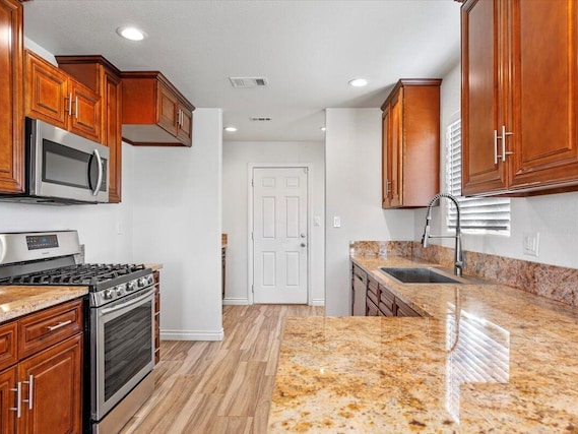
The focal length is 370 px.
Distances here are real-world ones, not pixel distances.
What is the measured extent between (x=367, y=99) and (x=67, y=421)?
325cm

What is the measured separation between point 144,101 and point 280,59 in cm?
114

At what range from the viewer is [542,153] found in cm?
122

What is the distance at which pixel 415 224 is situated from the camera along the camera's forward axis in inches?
145

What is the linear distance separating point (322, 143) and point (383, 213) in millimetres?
2085

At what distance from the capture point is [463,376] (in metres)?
0.80

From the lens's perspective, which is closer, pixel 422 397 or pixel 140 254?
pixel 422 397

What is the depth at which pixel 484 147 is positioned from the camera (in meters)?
1.59

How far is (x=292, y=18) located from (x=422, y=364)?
1940 mm

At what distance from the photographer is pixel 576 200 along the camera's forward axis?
1548mm

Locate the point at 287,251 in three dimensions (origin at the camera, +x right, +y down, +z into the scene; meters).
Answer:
(-0.01, 0.50, 5.47)

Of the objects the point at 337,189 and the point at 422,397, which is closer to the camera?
the point at 422,397

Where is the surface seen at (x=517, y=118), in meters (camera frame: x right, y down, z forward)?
(0.83, -0.36, 1.36)

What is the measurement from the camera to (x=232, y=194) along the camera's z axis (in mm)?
5456

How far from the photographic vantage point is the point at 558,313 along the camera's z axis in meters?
1.39

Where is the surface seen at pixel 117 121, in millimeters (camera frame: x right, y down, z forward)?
(-1313, -731, 2865)

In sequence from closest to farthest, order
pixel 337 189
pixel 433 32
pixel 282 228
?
pixel 433 32, pixel 337 189, pixel 282 228

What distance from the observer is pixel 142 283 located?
8.06 feet

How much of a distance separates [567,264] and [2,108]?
104 inches

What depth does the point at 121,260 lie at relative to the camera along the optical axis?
3644mm

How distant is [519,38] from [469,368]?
1171mm

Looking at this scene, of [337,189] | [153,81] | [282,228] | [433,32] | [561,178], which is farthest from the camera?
[282,228]

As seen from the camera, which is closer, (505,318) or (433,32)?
(505,318)
